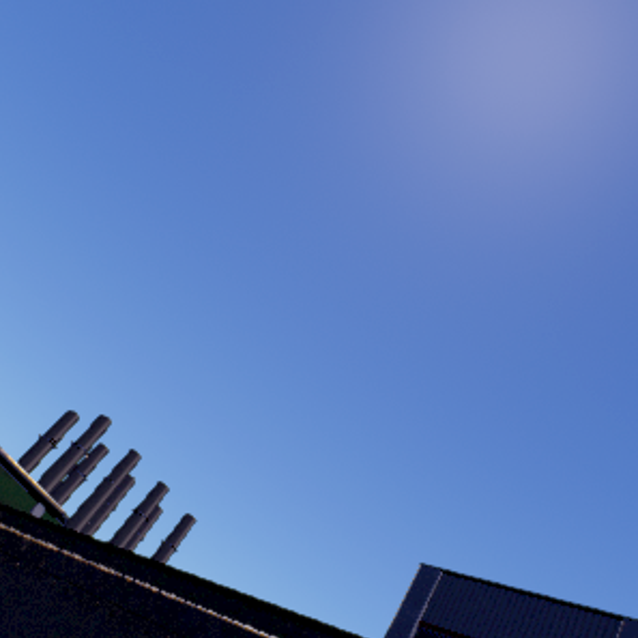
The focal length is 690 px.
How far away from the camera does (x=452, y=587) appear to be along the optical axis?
26.4 metres

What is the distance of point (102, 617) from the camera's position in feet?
8.78

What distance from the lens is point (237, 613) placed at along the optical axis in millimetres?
2439

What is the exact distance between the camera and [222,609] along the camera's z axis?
2.49 m

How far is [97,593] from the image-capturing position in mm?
2784

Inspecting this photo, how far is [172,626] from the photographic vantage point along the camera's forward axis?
8.06 ft

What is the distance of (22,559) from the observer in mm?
3223

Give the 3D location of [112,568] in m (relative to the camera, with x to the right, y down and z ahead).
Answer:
(-0.92, 1.13, 2.96)

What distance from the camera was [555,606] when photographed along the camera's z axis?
23899mm

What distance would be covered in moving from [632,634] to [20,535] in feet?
78.0

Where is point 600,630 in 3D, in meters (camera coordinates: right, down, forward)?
(9.56, 10.75, 22.55)

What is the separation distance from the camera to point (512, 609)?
2454 cm

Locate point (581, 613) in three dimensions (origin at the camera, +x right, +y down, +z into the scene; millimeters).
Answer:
(9178, 10486, 23311)
